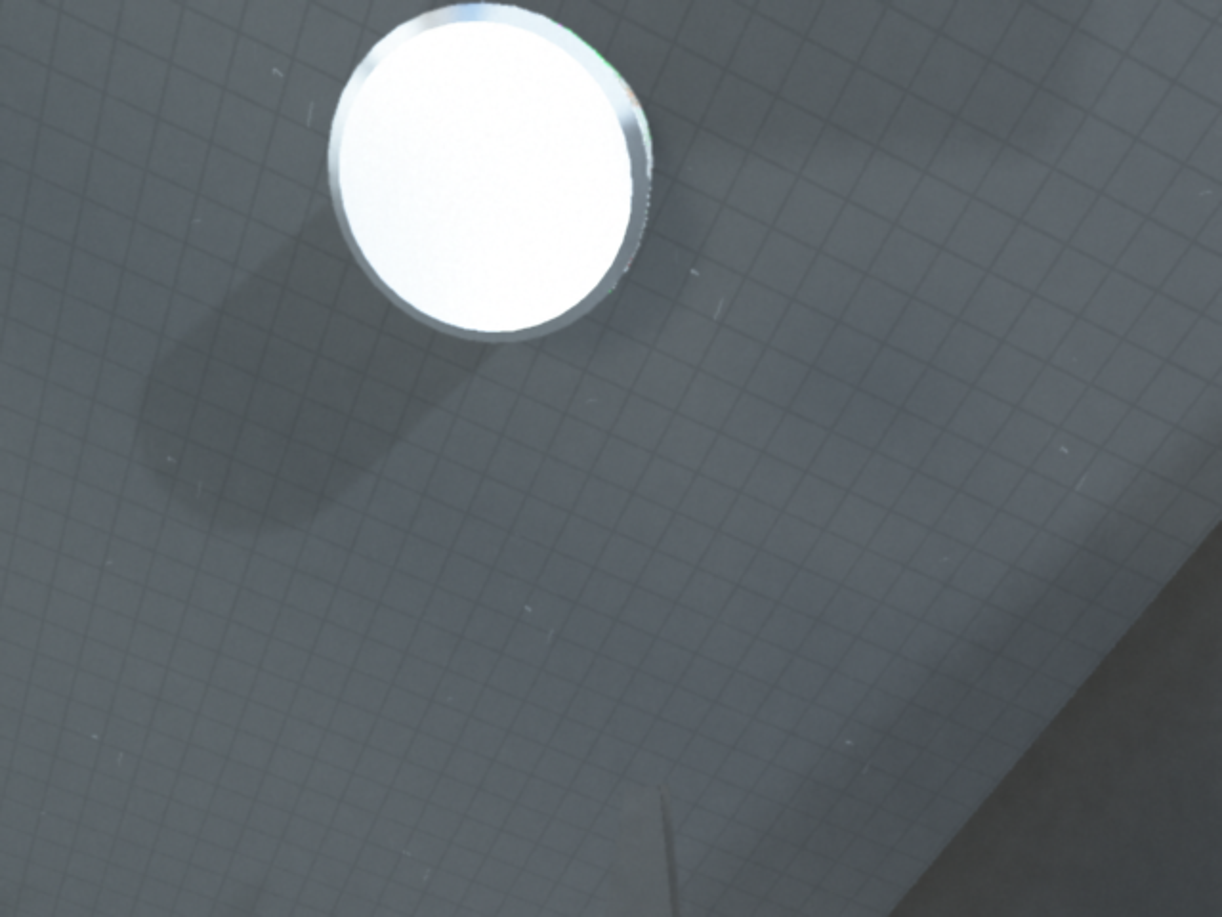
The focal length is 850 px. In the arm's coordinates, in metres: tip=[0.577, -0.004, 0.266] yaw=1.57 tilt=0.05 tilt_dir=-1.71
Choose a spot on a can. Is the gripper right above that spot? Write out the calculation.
Can: pixel (489, 172)
Spot straight below the gripper: (773, 312)
Gap right in the picture ≈ -0.080 m
Gap up in the picture ≈ 0.057 m
Picture right, in the arm's axes = (cos(yaw), sin(yaw)) = (cos(1.57), sin(1.57)) = (0.001, 1.000)
Picture up, in the arm's axes = (-sin(yaw), cos(yaw)) = (-1.000, 0.001)
Move = gap right × picture right + gap up × picture up = -0.080 × (0.001, 1.000) + 0.057 × (-1.000, 0.001) = (-0.057, -0.080) m
Target = tip + move = (0.577, -0.004) + (-0.057, -0.080) = (0.520, -0.084) m
Length of the move = √((-0.057)² + (-0.080)²) = 0.098 m
Lined up (within 0.02 m)? 0.098 ≥ 0.02, so no
